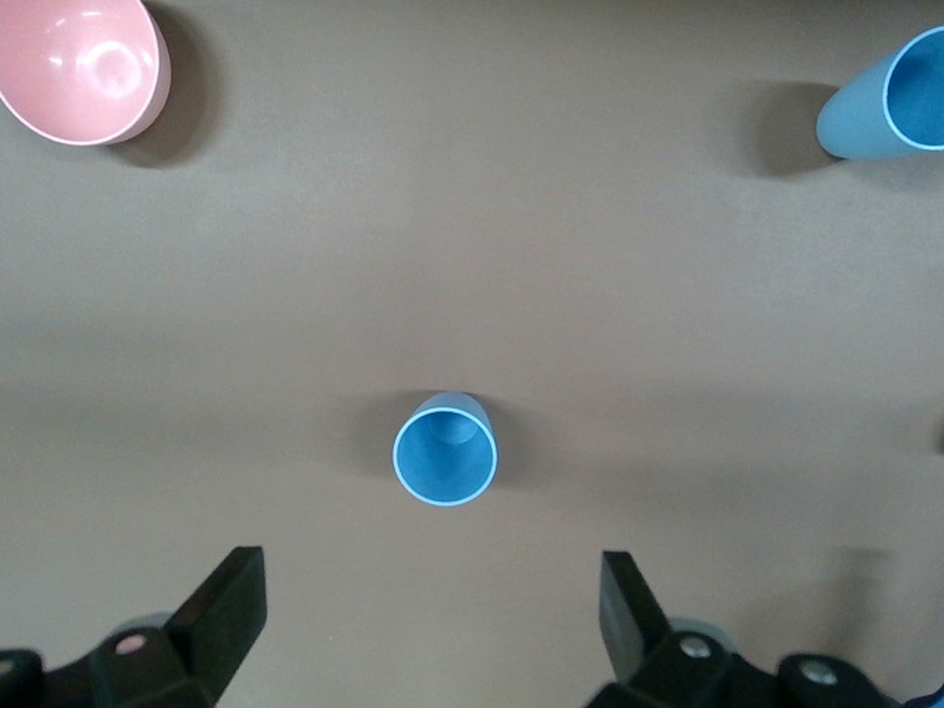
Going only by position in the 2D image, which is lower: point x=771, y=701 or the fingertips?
point x=771, y=701
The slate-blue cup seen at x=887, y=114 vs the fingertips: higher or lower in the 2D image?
higher
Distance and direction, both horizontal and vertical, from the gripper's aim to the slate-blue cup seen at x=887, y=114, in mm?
right: 293, up: 198
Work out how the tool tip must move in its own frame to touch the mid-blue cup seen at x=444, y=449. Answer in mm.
left: 14, down: 67, forward: 356
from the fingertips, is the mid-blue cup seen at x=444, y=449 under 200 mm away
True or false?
false
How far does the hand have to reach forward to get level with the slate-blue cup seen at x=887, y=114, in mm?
243
